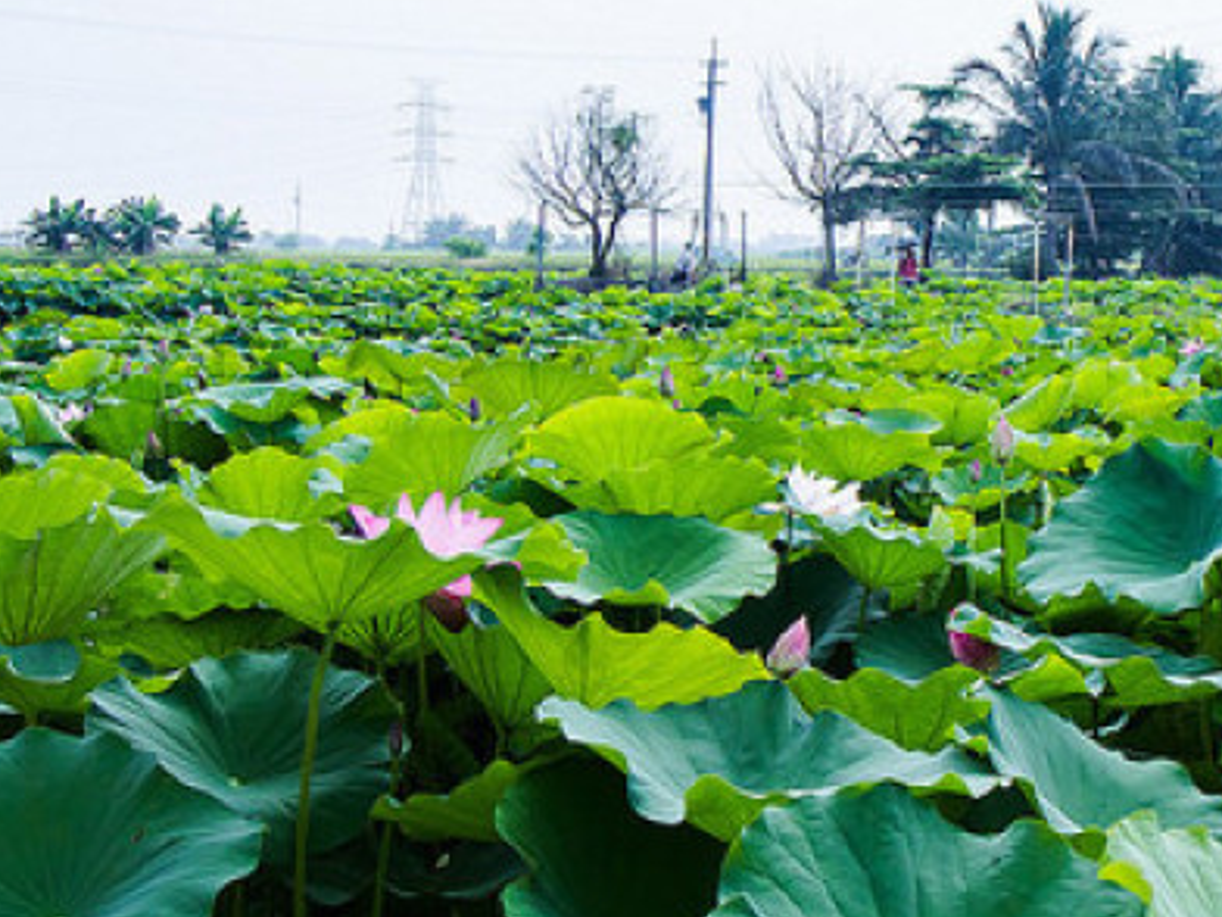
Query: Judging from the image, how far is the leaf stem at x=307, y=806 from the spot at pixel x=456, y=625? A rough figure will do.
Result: 1 ft
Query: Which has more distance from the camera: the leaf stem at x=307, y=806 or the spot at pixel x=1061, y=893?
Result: The leaf stem at x=307, y=806
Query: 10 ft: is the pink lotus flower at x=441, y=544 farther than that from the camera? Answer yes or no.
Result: No
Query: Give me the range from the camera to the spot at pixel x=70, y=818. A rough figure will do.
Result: 7 ft
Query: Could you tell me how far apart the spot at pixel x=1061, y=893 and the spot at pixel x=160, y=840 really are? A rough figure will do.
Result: 3 ft
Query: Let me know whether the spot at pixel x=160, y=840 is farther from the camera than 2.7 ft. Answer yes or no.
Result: Yes
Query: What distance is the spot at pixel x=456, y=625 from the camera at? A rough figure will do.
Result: 7 ft
